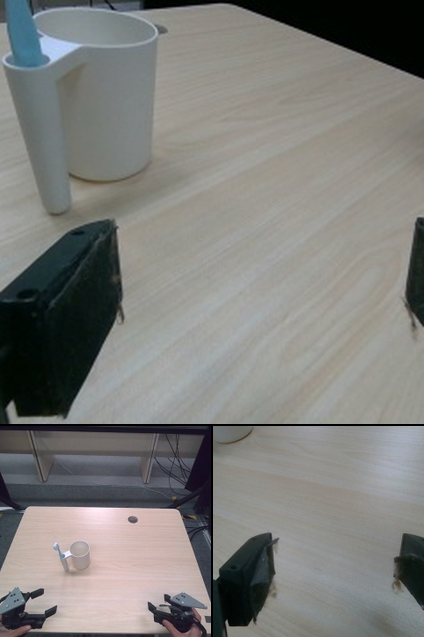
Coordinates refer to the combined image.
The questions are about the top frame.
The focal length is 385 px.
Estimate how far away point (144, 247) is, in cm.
23.2
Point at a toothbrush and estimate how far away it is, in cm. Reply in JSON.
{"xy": [21, 32], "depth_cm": 16.7}
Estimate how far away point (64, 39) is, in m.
0.256
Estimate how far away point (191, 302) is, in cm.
20.8
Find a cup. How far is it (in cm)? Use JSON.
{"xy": [99, 90], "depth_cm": 22.5}
